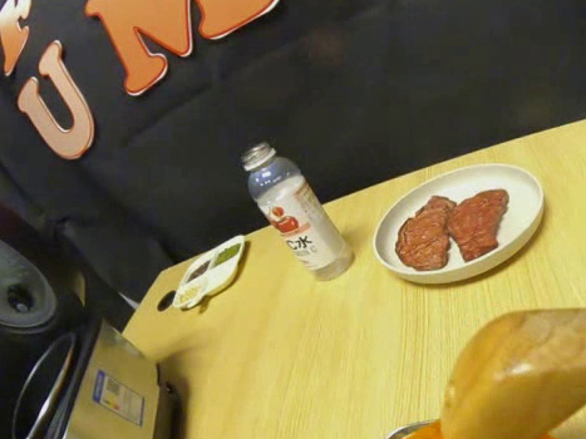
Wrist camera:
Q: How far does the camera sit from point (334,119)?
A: roughly 0.639 m
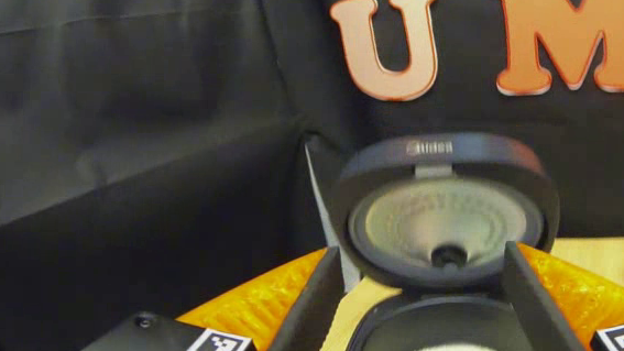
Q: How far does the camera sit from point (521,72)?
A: roughly 0.603 m
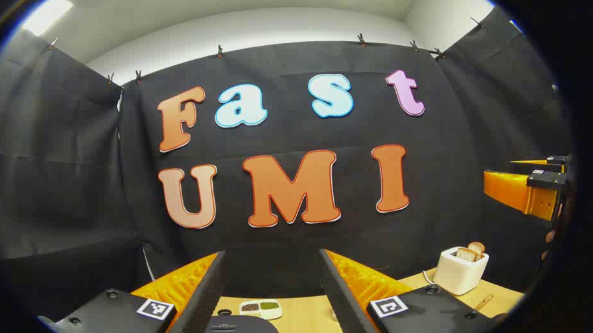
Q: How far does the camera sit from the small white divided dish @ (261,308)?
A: roughly 0.605 m
